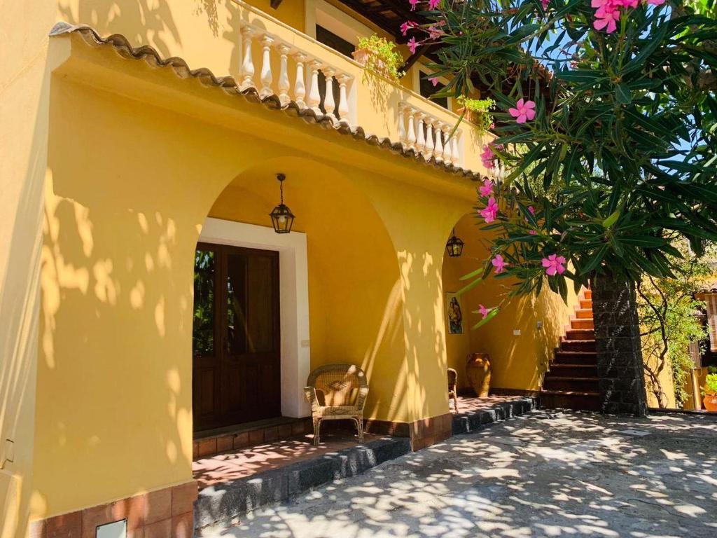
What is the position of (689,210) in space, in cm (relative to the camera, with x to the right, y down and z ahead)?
(165, -29, 257)

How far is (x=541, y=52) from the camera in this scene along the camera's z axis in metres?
3.57

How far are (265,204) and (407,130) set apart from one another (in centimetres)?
230

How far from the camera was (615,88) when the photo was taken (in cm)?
249

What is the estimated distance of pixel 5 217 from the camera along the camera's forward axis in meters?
4.52

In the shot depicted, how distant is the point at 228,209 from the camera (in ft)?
22.9

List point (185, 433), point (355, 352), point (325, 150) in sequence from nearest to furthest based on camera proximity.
point (185, 433) → point (325, 150) → point (355, 352)

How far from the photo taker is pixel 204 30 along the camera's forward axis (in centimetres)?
503

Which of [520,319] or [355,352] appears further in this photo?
[520,319]

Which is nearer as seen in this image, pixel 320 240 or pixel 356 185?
pixel 356 185

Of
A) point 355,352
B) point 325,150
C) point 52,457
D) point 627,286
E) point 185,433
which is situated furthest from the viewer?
point 627,286

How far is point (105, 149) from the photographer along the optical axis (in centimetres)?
426

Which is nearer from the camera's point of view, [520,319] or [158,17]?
[158,17]

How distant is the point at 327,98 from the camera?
235 inches

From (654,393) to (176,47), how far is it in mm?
12238

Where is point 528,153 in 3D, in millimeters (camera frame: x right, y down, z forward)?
(971, -656, 2930)

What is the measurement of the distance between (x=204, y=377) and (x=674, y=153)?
587 centimetres

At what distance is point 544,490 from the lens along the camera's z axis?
5402 mm

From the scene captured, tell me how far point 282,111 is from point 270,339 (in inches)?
148

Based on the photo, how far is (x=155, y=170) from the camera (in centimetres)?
456

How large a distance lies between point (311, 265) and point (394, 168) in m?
2.18

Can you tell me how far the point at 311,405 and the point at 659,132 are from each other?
5061 millimetres

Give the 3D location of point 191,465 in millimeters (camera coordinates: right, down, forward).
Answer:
(-1444, 1698, 4445)
